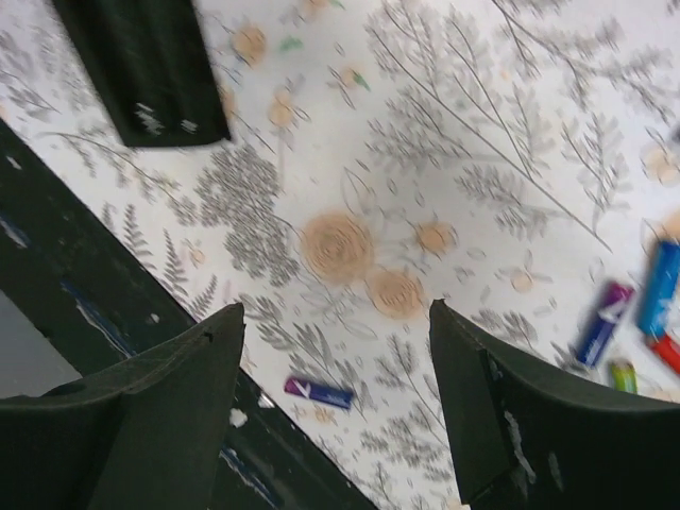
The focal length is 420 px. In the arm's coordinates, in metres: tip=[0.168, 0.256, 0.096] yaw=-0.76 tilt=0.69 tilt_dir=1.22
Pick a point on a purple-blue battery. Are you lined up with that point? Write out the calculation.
Purple-blue battery: pixel (617, 294)
Spot straight below the gripper: (386, 260)
Gap right in the picture ≈ 0.109 m
Gap up in the picture ≈ -0.008 m
Picture right, in the arm's axes = (cos(yaw), sin(yaw)) = (cos(-0.76), sin(-0.76)) = (0.725, -0.689)
Picture up, in the arm's axes = (-sin(yaw), cos(yaw)) = (0.689, 0.725)
Move = gap right × picture right + gap up × picture up = 0.109 × (0.725, -0.689) + (-0.008) × (0.689, 0.725) = (0.074, -0.081) m
Target = tip + move = (0.168, 0.256) + (0.074, -0.081) = (0.242, 0.175) m
Length of the move = √(0.074² + (-0.081)²) = 0.110 m
Lined up (within 0.02 m)? 0.110 ≥ 0.02, so no
